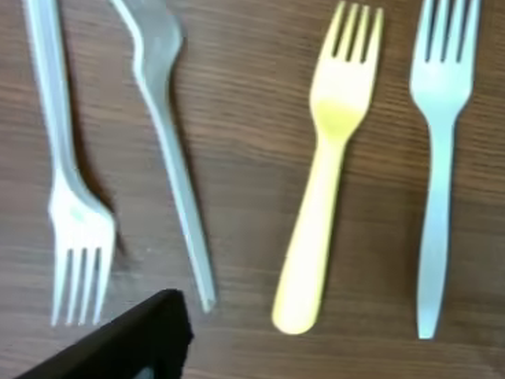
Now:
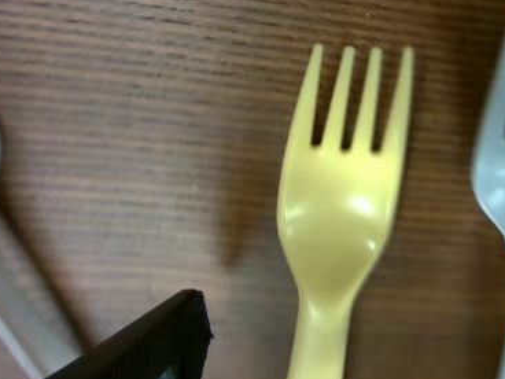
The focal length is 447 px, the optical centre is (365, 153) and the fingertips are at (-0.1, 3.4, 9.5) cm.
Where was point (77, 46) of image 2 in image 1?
out of view
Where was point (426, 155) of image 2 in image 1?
[388, 71]
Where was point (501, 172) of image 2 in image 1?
[424, 82]
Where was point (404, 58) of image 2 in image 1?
[378, 13]
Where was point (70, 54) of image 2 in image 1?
[222, 2]
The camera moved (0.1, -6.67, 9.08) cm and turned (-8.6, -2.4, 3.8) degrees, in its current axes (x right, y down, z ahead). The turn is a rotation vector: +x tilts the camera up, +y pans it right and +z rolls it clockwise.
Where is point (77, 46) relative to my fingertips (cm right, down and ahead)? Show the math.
Match in image 1: out of view, so can't triangulate
Depth by eye: about 8.3 cm
Right of the camera = (x - centre x) * depth / focal length = (77 - 365) * 8.3 / 447 = -5.3 cm
Down from the camera = (y - centre y) * depth / focal length = (46 - 153) * 8.3 / 447 = -2.0 cm
From the fingertips = (right, down, depth) - fingertips = (-5.3, -2.0, 8.3) - (-0.1, 3.4, 9.5) = (-5.2, -5.4, -1.2) cm
Between the fingers? no
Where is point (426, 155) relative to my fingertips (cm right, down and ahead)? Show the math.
Match in image 1: (388, 71)
Lens distortion: small
With the camera's turn undone = (388, 71) rotated by (8.6, 2.4, -3.8) degrees = (400, -3)
Disparity in y = -3 - 155 = -158 px
Pixels from centre = -3 - 153 = -156 px
Depth = (focal length * move down - pixels from centre * move ahead) / disparity = (447 * (-6.67) - (-156) * 9.08) / (-158) = (-2981.49 - (-1416.48)) / (-158) = -1565.01 / (-158) = 9.9 cm
Right of the camera = (x - centre x) * depth / focal length = (426 - 365) * 9.9 / 447 = 1.4 cm
Down from the camera = (y - centre y) * depth / focal length = (155 - 153) * 9.9 / 447 = 0.0 cm
From the fingertips = (right, down, depth) - fingertips = (1.4, 0.0, 9.9) - (-0.1, 3.4, 9.5) = (1.5, -3.4, 0.4) cm
Between the fingers? no
